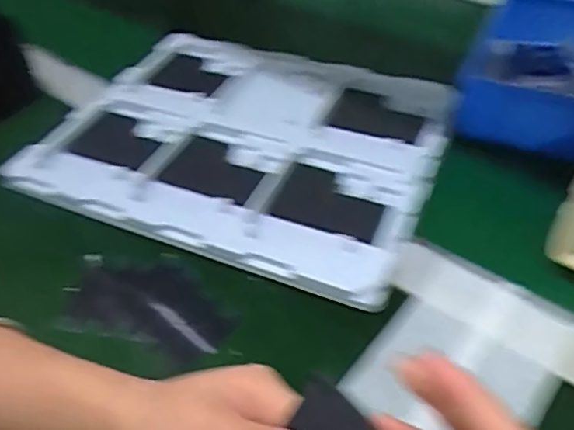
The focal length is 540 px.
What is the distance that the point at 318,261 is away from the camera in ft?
1.231

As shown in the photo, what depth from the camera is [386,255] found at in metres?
0.384

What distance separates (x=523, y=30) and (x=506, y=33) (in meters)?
0.019

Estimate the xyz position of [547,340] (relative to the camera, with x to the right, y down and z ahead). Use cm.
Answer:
(16.4, 7.9, 35.0)

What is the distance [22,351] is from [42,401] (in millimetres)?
35

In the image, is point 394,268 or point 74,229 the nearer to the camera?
point 394,268

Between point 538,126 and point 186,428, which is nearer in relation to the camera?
point 186,428

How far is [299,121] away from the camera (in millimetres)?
497

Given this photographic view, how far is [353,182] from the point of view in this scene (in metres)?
0.445

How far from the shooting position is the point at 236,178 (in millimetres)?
464

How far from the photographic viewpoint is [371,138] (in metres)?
0.492

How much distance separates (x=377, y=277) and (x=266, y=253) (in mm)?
77

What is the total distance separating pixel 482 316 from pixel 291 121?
9.36 inches

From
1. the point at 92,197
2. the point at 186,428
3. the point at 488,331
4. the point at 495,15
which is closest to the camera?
the point at 186,428

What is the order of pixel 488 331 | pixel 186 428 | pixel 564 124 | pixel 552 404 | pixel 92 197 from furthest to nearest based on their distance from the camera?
pixel 564 124
pixel 92 197
pixel 488 331
pixel 552 404
pixel 186 428

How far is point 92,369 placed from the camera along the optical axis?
10.63 inches

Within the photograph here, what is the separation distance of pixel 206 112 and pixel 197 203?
127 mm

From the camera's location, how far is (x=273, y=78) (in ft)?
1.829

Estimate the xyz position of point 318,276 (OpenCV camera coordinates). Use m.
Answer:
(0.021, 0.042, 0.365)

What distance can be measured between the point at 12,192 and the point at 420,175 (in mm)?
339

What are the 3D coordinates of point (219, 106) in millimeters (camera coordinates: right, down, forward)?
(-66, -106, 525)

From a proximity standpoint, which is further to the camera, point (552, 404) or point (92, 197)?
point (92, 197)

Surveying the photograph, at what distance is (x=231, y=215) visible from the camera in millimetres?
412
